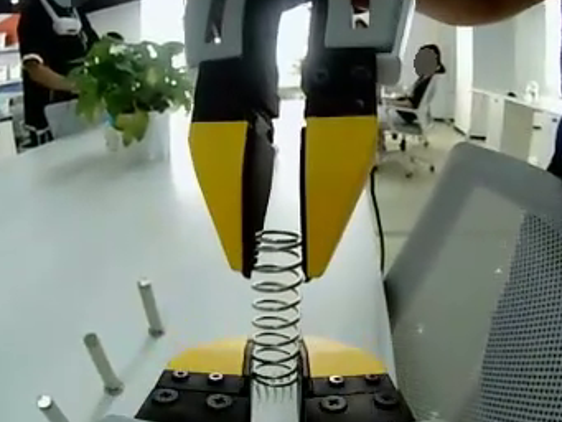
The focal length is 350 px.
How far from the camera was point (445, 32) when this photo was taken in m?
4.119

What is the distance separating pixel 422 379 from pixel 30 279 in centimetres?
44.5

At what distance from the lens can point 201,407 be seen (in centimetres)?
7.0

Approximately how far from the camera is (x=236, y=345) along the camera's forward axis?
0.102 m

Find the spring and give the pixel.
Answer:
(277, 320)

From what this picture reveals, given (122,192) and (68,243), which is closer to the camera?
(68,243)

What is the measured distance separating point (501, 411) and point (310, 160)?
20.0 cm

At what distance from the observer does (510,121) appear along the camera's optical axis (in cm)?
319.1

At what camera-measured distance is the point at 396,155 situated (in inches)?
152.68

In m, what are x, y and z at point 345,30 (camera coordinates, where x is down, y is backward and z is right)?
(-0.056, -0.097, 0.020)

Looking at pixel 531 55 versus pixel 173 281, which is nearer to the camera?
pixel 173 281

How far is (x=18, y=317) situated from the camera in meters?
0.289

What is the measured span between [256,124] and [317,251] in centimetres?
4.4

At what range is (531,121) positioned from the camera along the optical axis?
2954 mm

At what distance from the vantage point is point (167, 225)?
0.503 metres

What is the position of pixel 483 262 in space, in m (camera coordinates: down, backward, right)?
(0.044, -0.238, 0.157)

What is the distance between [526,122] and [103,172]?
3.918 metres

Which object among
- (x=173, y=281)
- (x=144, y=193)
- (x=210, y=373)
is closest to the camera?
(x=210, y=373)
